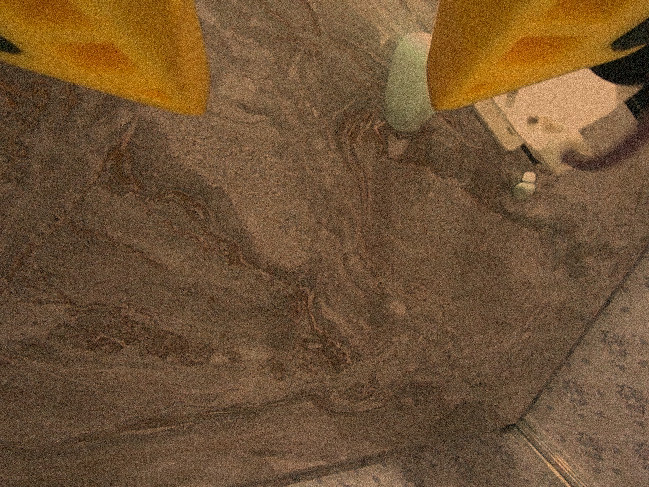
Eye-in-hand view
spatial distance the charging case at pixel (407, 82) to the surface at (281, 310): 21 centimetres
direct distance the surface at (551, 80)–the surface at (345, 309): 25 centimetres
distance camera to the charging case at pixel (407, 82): 25 centimetres
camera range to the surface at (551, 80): 21 centimetres
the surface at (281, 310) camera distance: 35 centimetres
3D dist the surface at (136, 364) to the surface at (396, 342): 27 centimetres
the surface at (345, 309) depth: 38 centimetres
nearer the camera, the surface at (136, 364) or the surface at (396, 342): the surface at (136, 364)
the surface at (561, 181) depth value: 43 centimetres
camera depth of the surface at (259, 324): 35 centimetres
